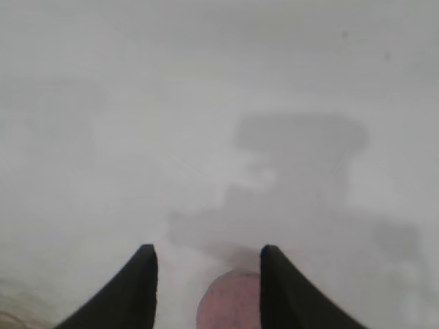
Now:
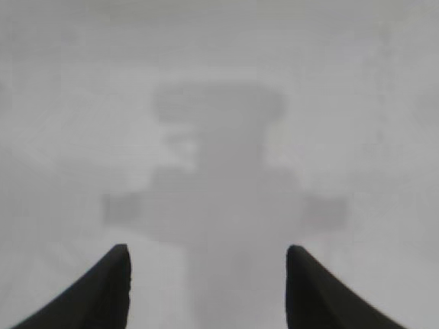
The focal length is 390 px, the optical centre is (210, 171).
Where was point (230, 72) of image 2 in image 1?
out of view
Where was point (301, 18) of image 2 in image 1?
out of view
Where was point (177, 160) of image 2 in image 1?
out of view
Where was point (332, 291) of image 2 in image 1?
on the gripper
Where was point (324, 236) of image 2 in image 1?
out of view
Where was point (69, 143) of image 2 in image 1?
out of view
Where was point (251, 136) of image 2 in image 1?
out of view
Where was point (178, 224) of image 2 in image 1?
out of view
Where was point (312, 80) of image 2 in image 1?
out of view
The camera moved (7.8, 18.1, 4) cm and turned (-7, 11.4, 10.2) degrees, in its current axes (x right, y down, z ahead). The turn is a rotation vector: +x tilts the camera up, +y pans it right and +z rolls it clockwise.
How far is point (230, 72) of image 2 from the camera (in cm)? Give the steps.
Same point in image 1: out of view, so can't triangulate
Depth by eye ≈ 26.0 cm
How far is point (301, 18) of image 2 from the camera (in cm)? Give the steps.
Same point in image 1: out of view, so can't triangulate
Depth by eye ≈ 25.5 cm
